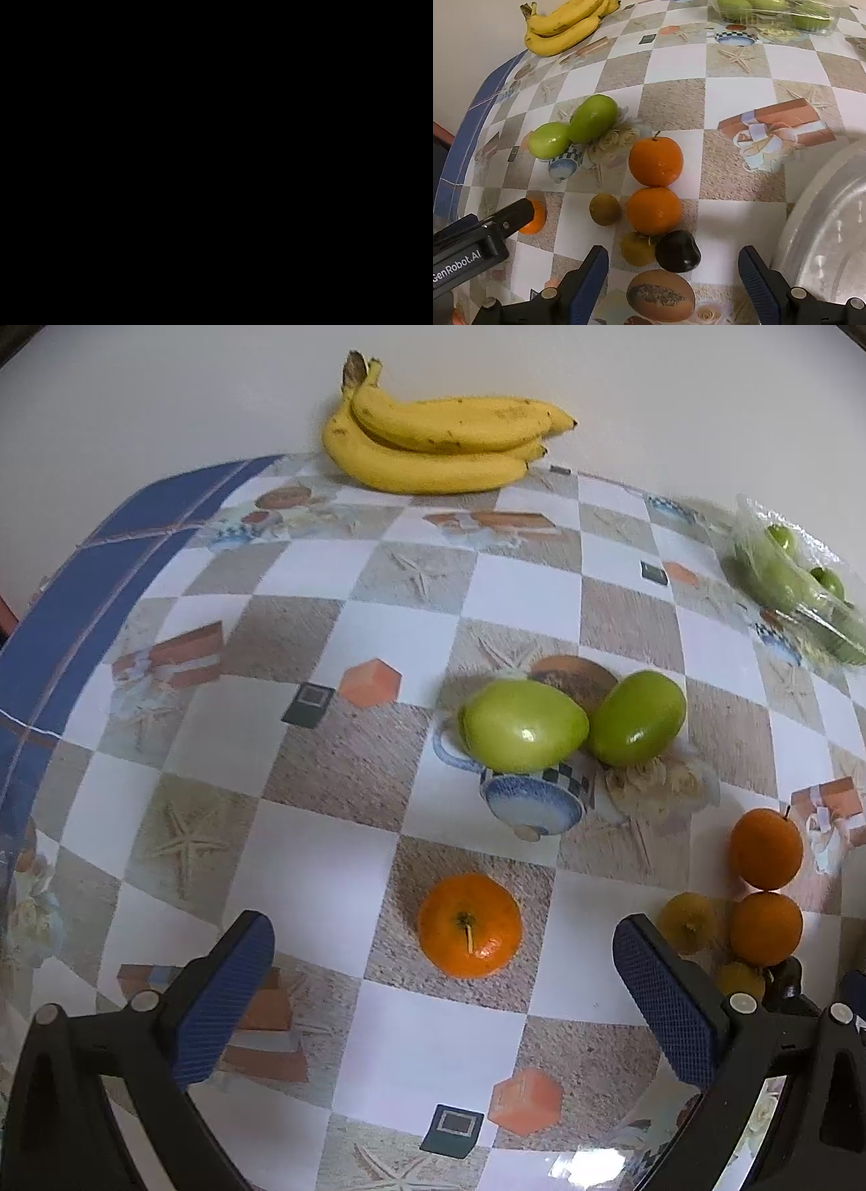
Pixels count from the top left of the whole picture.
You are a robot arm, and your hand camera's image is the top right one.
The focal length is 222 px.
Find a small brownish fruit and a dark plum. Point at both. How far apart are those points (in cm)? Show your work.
Small brownish fruit: pixel (605, 210), depth ≈ 15.9 cm
Dark plum: pixel (678, 251), depth ≈ 13.5 cm
Gap across the image ≈ 5.9 cm
Depth gap = 15.9 − 13.5 = 2.4 cm
Distance = √(gap across the image² + depth gap²) = √(5.9² + 2.4²) = 6.4 cm
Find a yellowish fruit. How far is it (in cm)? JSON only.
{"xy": [637, 248], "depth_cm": 14.3}
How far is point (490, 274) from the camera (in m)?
0.20
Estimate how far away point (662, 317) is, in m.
0.14
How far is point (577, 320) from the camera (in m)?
0.07
